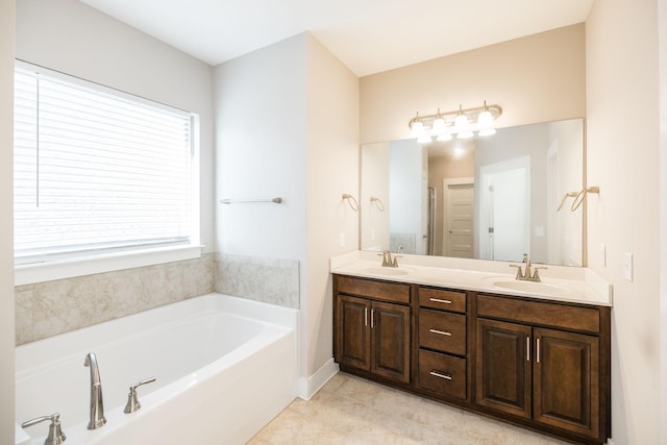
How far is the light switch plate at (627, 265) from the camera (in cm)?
136.7
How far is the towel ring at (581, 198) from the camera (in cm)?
205.5
